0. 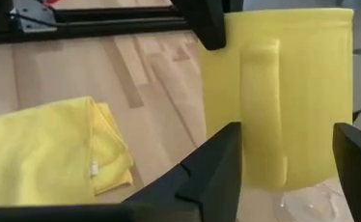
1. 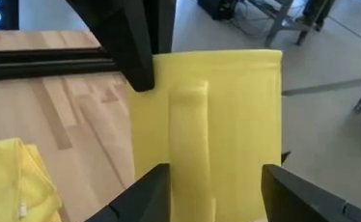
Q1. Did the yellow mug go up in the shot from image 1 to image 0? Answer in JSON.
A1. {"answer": "yes"}

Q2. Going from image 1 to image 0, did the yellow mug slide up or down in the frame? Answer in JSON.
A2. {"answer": "up"}

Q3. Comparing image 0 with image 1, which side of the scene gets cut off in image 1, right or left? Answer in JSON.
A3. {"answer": "left"}

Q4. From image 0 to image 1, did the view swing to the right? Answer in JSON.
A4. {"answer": "yes"}

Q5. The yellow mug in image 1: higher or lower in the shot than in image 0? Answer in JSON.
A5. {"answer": "lower"}

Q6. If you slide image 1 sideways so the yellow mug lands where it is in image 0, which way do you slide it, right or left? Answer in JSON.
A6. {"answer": "right"}

